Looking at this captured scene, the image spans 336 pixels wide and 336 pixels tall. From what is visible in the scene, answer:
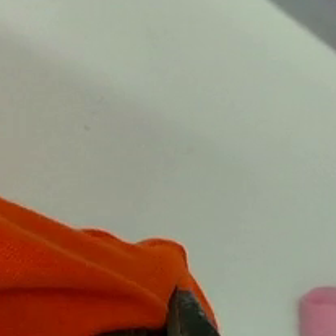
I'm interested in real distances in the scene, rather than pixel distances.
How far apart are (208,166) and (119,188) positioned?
0.237 feet

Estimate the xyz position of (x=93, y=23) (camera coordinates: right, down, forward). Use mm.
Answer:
(-52, -100, 452)

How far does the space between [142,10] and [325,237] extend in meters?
0.227

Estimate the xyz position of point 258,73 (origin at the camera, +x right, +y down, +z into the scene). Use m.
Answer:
(0.070, -0.072, 0.502)

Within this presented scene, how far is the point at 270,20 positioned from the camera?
1.677 ft

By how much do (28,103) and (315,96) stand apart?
0.232 m

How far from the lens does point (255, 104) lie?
49.9 centimetres

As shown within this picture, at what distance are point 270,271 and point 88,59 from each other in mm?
209

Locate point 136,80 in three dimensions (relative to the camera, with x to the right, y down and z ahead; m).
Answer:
(-0.022, -0.062, 0.461)

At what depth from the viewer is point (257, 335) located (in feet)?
1.580

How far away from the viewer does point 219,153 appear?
0.483 meters

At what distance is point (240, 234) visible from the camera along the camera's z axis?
48.4 cm

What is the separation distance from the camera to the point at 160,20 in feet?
1.551

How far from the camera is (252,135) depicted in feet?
1.625

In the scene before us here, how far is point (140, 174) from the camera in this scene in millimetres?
456

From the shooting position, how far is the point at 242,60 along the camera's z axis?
0.498 metres

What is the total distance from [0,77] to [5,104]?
0.060 feet
